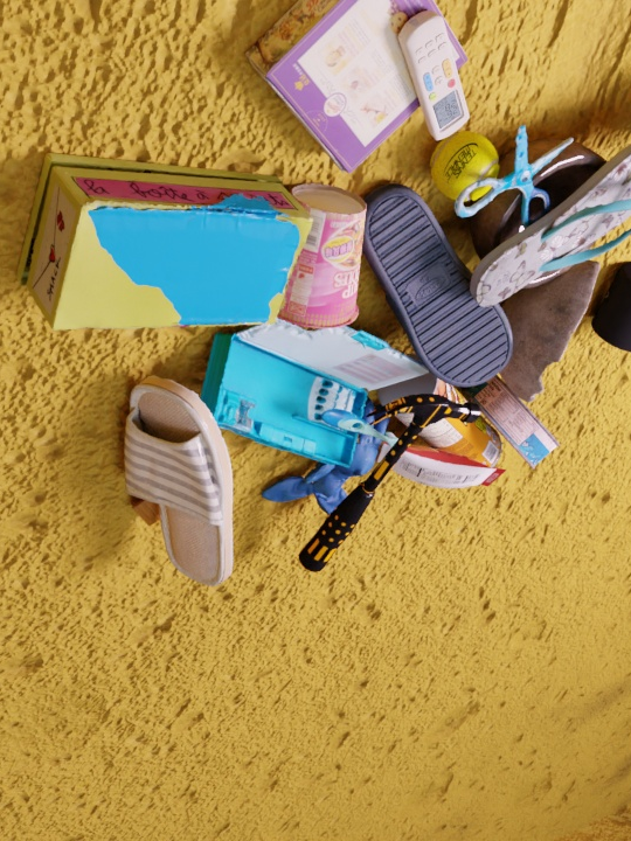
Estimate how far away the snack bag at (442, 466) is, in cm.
128.7
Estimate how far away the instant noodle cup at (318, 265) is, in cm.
99.1
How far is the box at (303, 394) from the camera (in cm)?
111.4
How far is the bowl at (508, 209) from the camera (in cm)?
112.3
